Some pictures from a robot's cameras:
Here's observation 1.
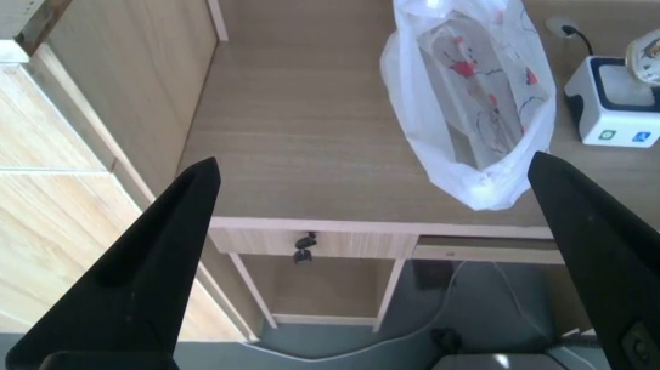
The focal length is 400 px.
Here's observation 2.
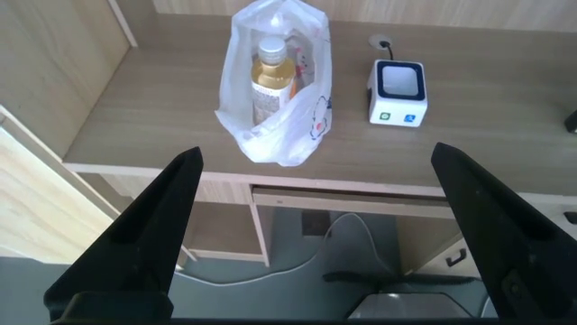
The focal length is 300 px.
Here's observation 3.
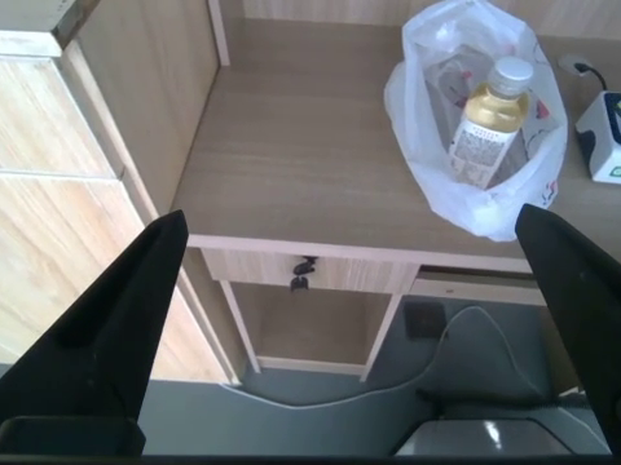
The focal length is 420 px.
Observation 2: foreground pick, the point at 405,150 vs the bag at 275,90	the bag at 275,90
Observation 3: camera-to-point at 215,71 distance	27 inches
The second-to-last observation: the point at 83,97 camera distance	22 inches
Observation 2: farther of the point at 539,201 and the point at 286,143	the point at 539,201
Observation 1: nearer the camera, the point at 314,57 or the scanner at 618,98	the scanner at 618,98
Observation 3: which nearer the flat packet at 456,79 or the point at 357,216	the point at 357,216
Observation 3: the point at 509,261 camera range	20 inches
